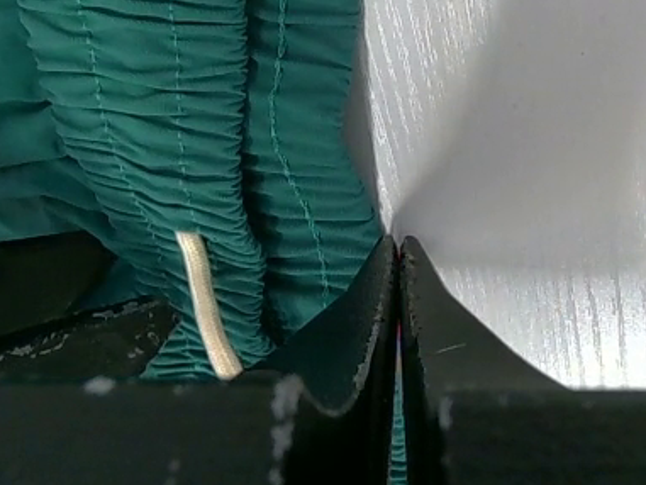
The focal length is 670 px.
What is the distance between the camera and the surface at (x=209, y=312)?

roughly 17.7cm

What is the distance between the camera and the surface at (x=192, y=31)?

roughly 15.2cm

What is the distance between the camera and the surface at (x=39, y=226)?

roughly 20.7cm

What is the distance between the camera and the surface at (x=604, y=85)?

roughly 12.3cm

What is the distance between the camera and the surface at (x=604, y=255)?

roughly 13.8cm

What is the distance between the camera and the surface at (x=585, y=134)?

roughly 12.9cm

